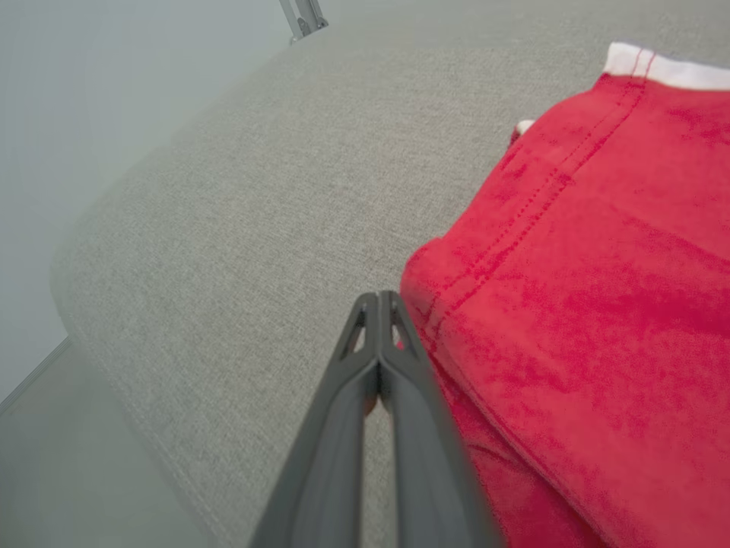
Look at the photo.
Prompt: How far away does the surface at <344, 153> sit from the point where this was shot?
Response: 26 cm.

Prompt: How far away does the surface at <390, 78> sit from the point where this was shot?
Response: 32 cm.

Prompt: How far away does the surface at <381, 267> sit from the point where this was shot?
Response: 19 cm.

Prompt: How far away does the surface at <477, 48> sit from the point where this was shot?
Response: 30 cm.

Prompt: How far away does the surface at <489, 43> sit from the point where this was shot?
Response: 30 cm.

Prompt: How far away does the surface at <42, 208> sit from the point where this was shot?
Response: 55 cm.

